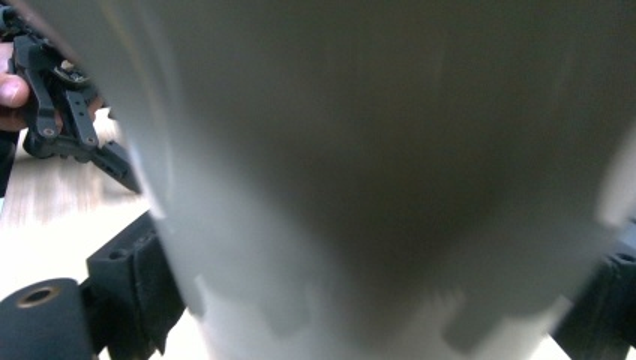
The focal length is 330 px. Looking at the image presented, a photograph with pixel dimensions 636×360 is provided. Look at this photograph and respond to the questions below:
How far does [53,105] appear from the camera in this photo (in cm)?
21.8

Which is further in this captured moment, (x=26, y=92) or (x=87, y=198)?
(x=87, y=198)

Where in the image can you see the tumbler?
(375,173)

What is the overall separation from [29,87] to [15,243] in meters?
0.101

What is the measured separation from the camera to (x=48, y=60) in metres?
0.224

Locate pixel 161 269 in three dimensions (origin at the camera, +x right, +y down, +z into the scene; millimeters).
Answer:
(-33, 19, 68)

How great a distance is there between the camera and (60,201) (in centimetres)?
23.7

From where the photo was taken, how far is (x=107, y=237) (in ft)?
0.669

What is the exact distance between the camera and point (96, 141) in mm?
225

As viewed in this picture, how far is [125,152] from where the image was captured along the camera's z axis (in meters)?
0.232

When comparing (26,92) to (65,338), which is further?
(26,92)

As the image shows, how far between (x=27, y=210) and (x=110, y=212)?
0.060m

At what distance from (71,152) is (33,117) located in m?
0.030

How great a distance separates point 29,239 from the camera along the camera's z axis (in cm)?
20.4

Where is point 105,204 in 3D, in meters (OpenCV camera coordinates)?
(-0.152, 0.018, 0.233)

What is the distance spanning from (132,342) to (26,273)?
0.175m

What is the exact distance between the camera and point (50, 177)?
0.264m
